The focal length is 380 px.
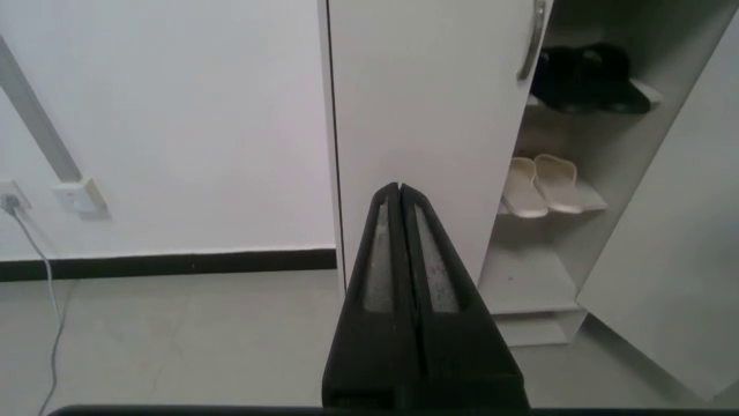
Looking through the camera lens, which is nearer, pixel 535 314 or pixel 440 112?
pixel 440 112

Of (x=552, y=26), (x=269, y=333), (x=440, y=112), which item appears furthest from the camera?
(x=269, y=333)

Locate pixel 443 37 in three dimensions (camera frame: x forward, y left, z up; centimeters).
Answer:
(39.3, -7.9, 18.3)

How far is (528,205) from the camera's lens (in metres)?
0.629

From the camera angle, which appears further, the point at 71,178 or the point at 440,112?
the point at 71,178

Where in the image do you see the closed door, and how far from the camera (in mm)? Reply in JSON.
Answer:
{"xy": [427, 127], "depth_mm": 455}

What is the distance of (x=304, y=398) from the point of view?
0.731 metres

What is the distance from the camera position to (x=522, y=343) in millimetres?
806

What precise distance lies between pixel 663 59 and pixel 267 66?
0.600m

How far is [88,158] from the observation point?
0.735 m

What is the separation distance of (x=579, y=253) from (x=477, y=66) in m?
0.497

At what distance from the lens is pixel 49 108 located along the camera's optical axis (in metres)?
0.670

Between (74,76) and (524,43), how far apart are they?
2.343 feet

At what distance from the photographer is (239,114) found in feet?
2.296

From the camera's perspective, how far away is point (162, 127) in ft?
2.315

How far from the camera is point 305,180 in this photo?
799 mm

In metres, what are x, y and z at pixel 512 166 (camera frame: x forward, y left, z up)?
(0.686, -0.261, 0.084)

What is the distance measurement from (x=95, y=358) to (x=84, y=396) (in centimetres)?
9.3
